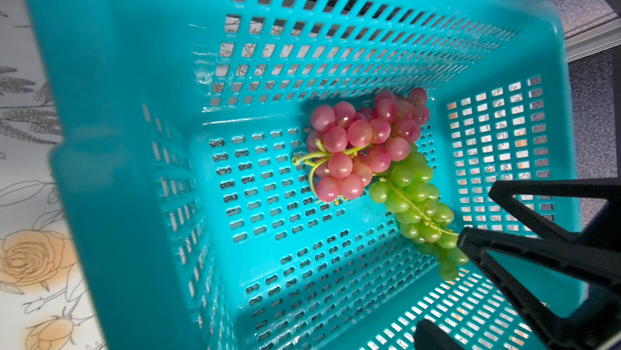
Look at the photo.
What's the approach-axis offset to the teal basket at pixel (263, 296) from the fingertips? 64mm
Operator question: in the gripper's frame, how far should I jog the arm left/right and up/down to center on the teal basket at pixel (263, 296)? left 24mm and down 55mm
